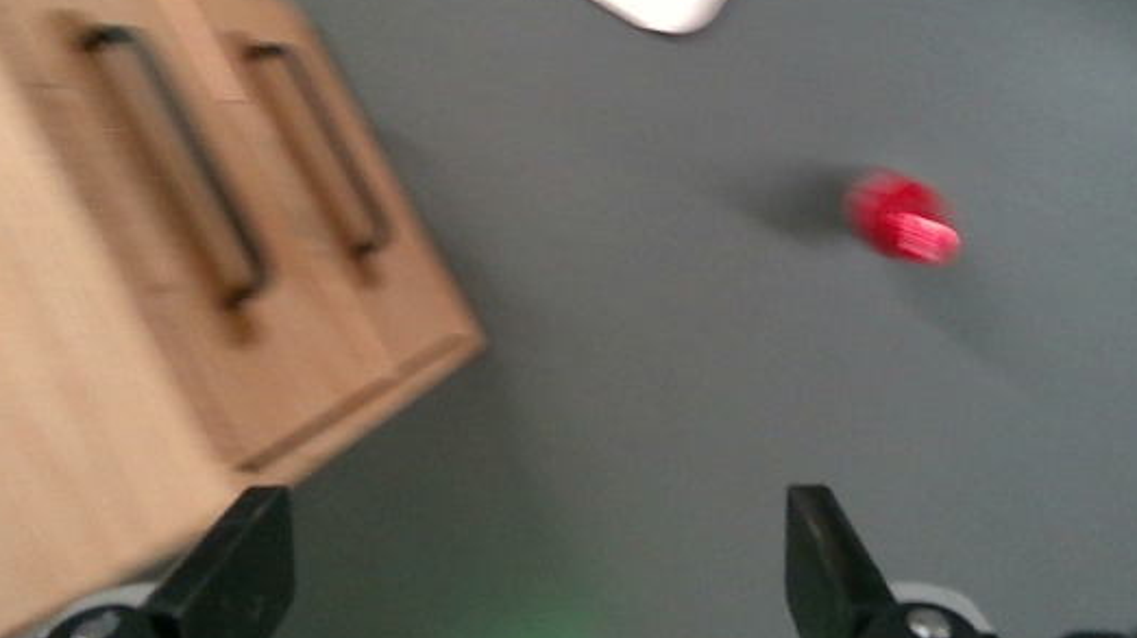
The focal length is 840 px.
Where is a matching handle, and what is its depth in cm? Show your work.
Location: (160, 114)
Edges: (107, 27), (253, 294)
Size in the image = sqrt((253 - 107)^2 + (294 - 27)^2) = 304 px
Physical size ≈ 16.3 cm
Depth = focal length * physical size / size in the image = 840 * 16.3 / 304 = 45.0 cm
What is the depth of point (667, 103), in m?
0.655
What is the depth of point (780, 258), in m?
0.647
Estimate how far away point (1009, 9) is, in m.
0.595
